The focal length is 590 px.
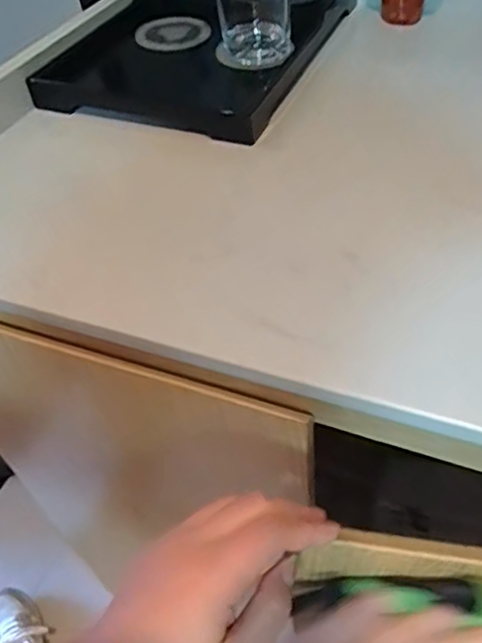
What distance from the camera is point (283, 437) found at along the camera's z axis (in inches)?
14.56

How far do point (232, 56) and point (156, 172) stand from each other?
17.9 cm

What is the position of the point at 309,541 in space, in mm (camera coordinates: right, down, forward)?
(36, 111, 293)

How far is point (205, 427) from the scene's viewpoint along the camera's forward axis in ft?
1.346

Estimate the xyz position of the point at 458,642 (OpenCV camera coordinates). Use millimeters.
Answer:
(125, 184, 322)

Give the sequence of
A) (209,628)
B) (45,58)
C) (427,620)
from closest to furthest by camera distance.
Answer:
(209,628)
(427,620)
(45,58)

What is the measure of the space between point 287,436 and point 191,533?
9.6 cm

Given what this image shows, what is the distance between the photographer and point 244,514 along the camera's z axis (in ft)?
0.969

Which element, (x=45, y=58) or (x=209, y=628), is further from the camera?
(x=45, y=58)

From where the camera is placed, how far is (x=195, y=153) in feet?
1.644

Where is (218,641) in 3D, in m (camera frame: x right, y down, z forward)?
(-0.009, 0.144, 0.265)

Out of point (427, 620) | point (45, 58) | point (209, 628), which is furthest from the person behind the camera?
point (45, 58)

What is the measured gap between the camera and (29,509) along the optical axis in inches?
46.40

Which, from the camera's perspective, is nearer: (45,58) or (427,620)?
(427,620)

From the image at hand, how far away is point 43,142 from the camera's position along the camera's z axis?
0.523 metres

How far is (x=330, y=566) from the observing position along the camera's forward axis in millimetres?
326

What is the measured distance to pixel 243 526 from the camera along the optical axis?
29.0cm

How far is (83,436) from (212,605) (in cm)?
44.6

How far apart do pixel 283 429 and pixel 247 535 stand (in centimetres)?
9.0

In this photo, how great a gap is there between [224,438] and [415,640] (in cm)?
17.1

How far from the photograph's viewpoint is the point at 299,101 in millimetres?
549

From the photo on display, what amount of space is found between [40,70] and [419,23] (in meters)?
0.424
